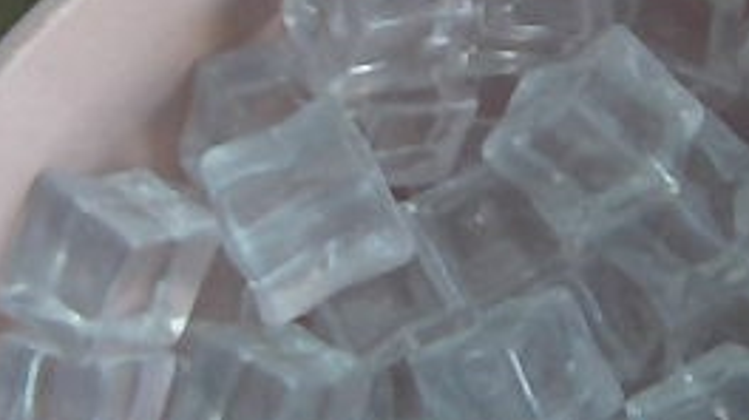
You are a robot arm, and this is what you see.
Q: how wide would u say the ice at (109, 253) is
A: Around 3 cm.
